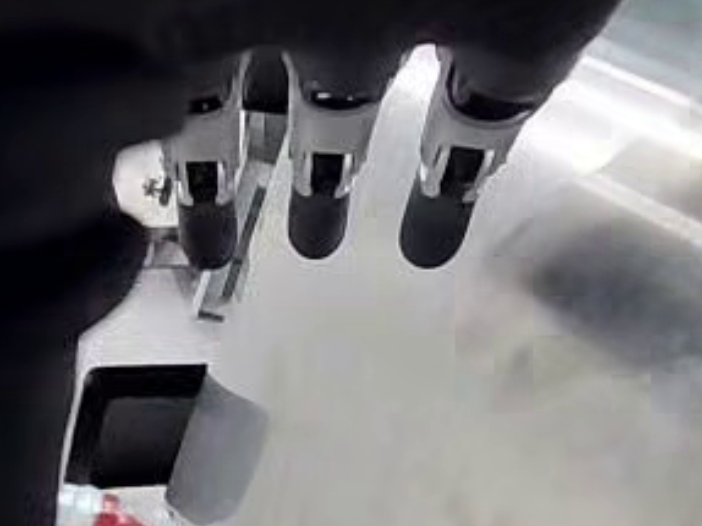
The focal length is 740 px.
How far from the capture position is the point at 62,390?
6.1 cm

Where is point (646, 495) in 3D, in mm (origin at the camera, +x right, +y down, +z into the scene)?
(68, 55, 182)

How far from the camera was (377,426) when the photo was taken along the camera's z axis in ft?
0.869

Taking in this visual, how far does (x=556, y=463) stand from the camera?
8.00 inches

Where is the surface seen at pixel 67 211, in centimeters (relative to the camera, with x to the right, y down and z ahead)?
(-2.2, -0.4, 5.6)

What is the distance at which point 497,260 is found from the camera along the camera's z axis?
243 millimetres

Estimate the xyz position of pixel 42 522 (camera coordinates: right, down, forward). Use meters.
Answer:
(-0.029, 0.024, 0.064)

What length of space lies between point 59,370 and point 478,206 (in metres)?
0.209

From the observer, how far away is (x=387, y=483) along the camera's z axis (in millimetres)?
251

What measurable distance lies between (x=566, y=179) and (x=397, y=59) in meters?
0.117

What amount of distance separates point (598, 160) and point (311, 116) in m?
0.101

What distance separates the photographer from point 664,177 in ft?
0.685

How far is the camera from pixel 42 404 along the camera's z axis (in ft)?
0.194

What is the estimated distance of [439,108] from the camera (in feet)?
0.488

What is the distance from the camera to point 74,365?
2.45 inches
